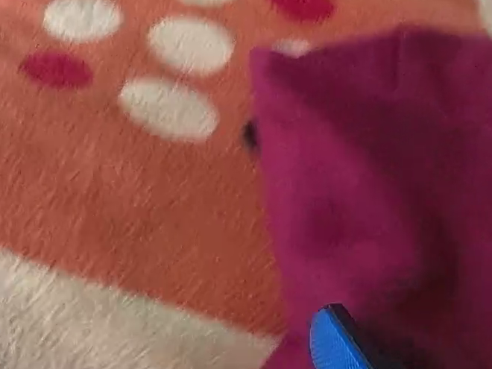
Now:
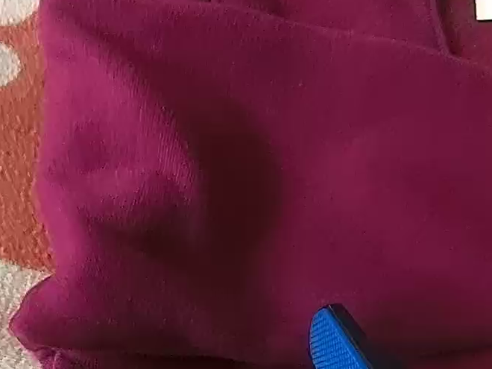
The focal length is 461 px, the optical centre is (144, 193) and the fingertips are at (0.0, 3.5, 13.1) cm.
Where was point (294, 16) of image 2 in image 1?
[459, 110]
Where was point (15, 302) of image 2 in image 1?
[245, 366]
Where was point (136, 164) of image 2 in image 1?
[378, 244]
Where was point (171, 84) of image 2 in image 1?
[393, 170]
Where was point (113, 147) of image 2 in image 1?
[355, 226]
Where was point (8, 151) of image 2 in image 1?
[220, 209]
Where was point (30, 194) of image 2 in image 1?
[251, 257]
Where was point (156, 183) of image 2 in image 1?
[394, 264]
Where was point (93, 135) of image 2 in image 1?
[333, 210]
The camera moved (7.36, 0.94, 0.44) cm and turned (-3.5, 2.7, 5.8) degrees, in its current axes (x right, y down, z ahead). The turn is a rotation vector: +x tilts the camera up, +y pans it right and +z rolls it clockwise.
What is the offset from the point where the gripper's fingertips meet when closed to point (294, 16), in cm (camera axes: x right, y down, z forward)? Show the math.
Match in image 1: (459, 110)
Lens distortion: too large to triangulate
Estimated depth ≈ 17.7 cm
Right of the camera ≈ 6.3 cm
Down from the camera ≈ -7.5 cm
From the fingertips = (right, down, depth) - fingertips = (6.3, -7.5, 17.7) - (0.0, 3.5, 13.1) = (6.3, -11.0, 4.6) cm
Would the fingertips close on that exact spot? no
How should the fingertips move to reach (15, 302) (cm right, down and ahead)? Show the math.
Match in image 1: (245, 366)
Lens distortion: large, but it mostly cancels out here
With the camera's turn undone = (245, 366) rotated by (3.5, -2.7, -5.8) degrees = (236, 323)
Shift in x = 236 - 15 = 221 px
Pixels from centre = 236 - 144 = 92 px
Depth = (focal length * move right - pixels from centre * move ahead) / shift = (461 * 7.36 - 92 * 0.44) / 221 = (3392.96 - 40.48) / 221 = 3352.48 / 221 = 15.2 cm
Right of the camera ≈ -4.5 cm
Down from the camera ≈ 3.8 cm
From the fingertips = (right, down, depth) - fingertips = (-4.5, 3.8, 15.2) - (0.0, 3.5, 13.1) = (-4.5, 0.3, 2.1) cm
Would the fingertips close on that exact spot? no
